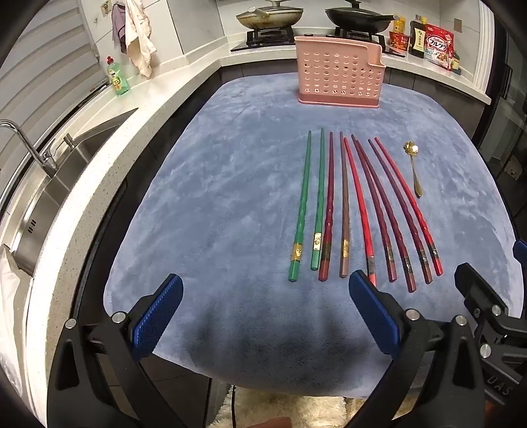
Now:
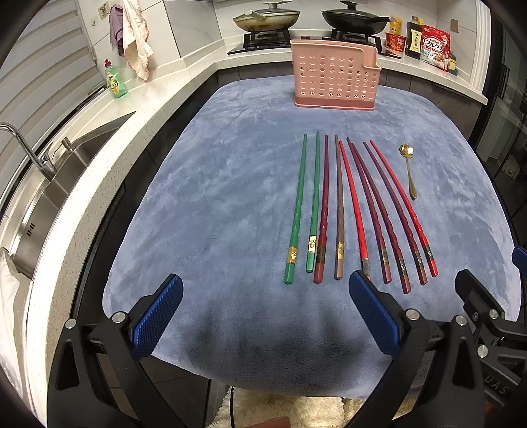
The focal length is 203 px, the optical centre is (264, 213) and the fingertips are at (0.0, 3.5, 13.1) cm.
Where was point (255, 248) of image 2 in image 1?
[259, 245]
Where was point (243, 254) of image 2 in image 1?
[246, 251]
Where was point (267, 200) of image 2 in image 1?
[271, 196]
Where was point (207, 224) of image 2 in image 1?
[209, 220]
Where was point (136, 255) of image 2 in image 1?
[137, 252]
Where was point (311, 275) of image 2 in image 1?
[316, 273]
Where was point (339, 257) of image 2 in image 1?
[344, 254]
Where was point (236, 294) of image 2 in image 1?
[239, 291]
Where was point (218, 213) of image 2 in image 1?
[220, 209]
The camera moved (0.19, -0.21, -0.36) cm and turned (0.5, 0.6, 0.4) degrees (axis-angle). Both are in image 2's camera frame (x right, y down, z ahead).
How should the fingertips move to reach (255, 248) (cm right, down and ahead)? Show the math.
Match in image 1: (259, 245)
Lens distortion: small
Corrected for the turn = (259, 245) rotated by (-0.5, -0.6, -0.4) degrees = (257, 247)
Disparity in x = 257 - 255 = 2 px, too small to triangulate
Estimated depth ≈ 21.8 cm
Right of the camera = (x - centre x) · depth / focal length = (255 - 264) · 21.8 / 203 = -1.0 cm
Down from the camera = (y - centre y) · depth / focal length = (248 - 213) · 21.8 / 203 = 3.8 cm
Offset = (right, down, depth) - fingertips = (-1.0, 3.8, 21.8) - (0.0, 3.5, 13.1) = (-1.0, 0.3, 8.7) cm
Between the fingers? no
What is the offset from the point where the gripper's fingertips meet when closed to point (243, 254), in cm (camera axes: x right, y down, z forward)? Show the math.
Match in image 1: (246, 251)
Lens distortion: small
Corrected for the turn = (246, 251) rotated by (-0.5, -0.6, -0.4) degrees = (244, 253)
Disparity in x = 244 - 243 = 1 px, too small to triangulate
Estimated depth ≈ 21.6 cm
Right of the camera = (x - centre x) · depth / focal length = (243 - 264) · 21.6 / 203 = -2.2 cm
Down from the camera = (y - centre y) · depth / focal length = (254 - 213) · 21.6 / 203 = 4.4 cm
Offset = (right, down, depth) - fingertips = (-2.2, 4.4, 21.6) - (0.0, 3.5, 13.1) = (-2.2, 0.9, 8.5) cm
Between the fingers? no
